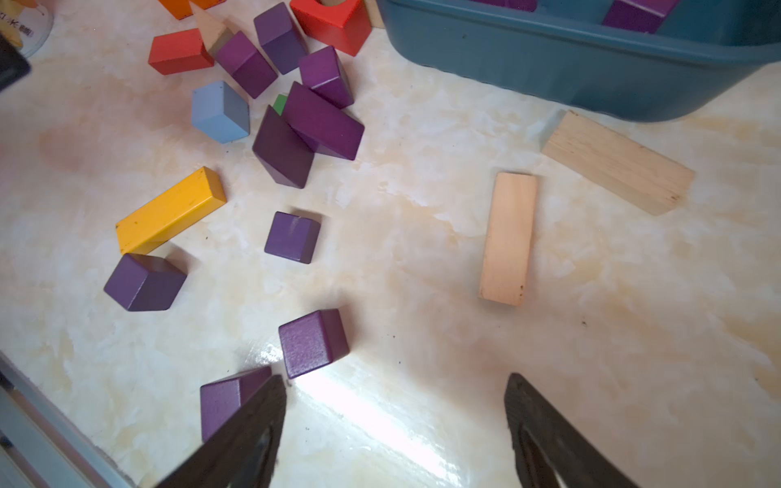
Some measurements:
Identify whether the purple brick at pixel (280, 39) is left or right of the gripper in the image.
Left.
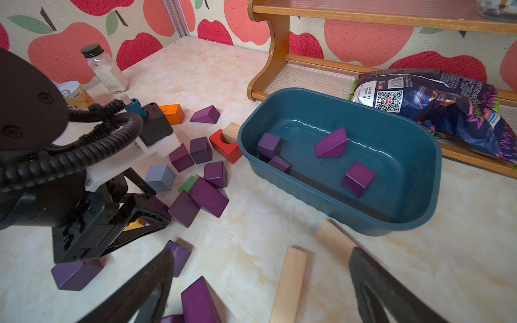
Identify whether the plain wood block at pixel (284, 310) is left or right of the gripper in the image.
Right.
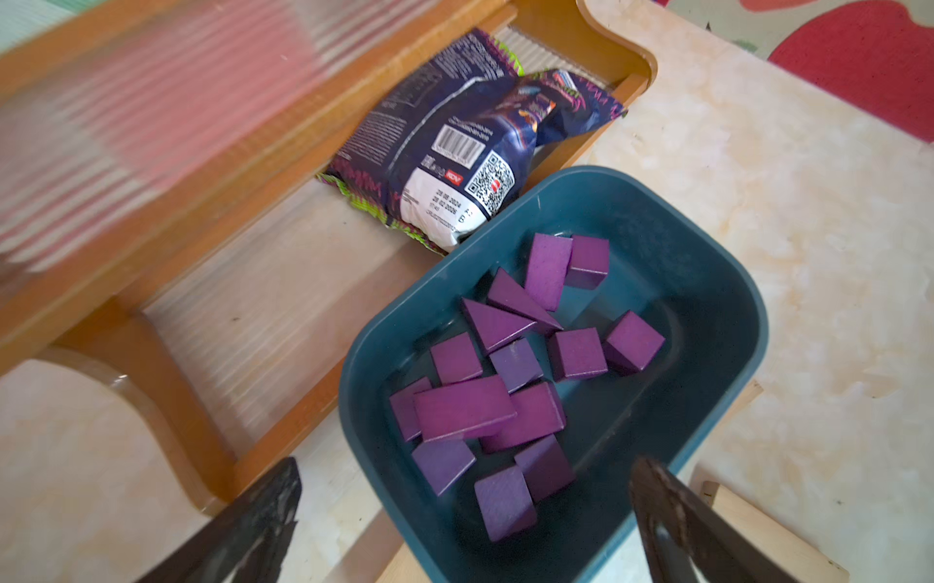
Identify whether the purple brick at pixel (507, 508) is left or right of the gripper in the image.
Right.
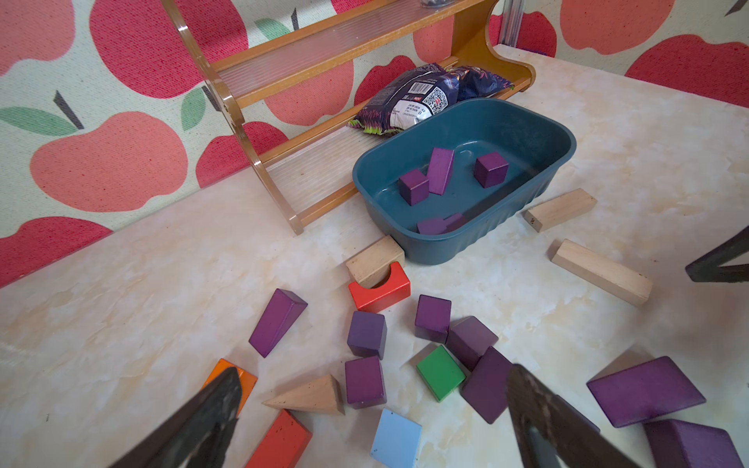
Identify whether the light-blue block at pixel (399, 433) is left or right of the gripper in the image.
Right.
